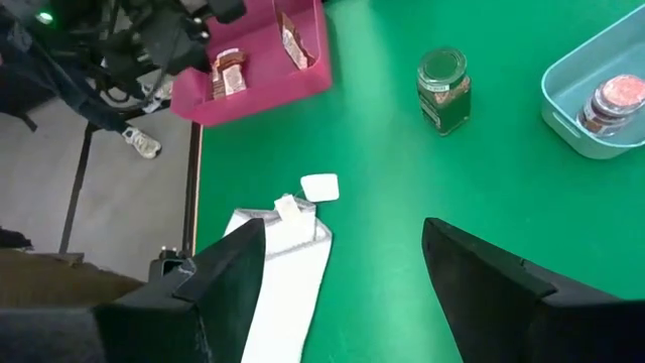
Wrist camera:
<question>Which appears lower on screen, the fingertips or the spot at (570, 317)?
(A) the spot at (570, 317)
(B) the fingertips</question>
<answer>(A)</answer>
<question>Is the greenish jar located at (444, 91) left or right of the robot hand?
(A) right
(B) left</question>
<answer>(A)</answer>
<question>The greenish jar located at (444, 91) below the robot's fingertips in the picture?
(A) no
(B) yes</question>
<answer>(A)</answer>
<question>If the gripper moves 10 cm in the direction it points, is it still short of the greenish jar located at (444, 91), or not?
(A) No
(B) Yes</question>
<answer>(B)</answer>
